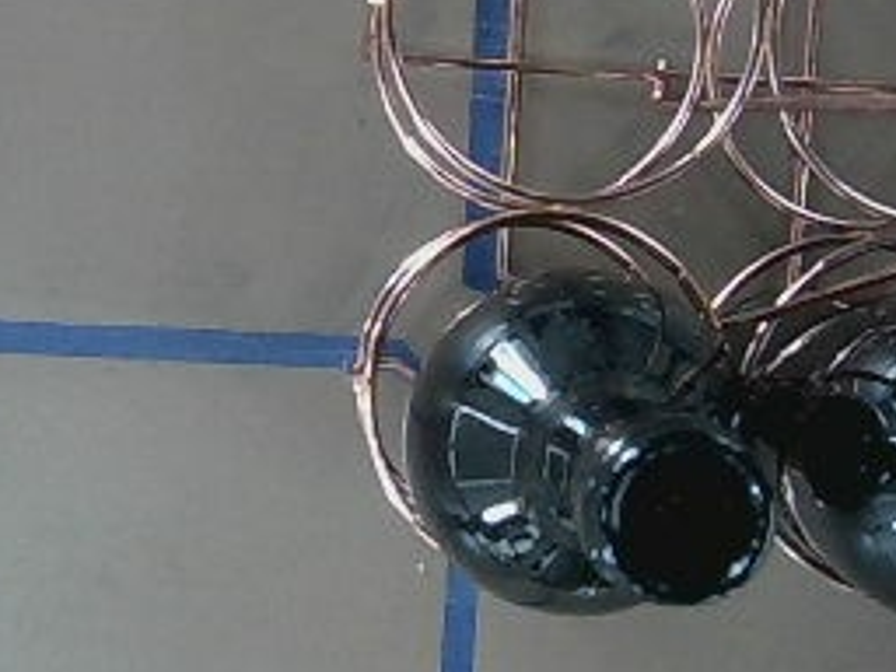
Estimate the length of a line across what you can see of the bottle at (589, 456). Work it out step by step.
Real size ~ 6.8 cm
Edges: (589, 274), (589, 610)
Size in pixels = 610 - 274 = 336 px
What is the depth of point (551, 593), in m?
0.322
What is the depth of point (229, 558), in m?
0.487
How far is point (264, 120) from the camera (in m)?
0.472
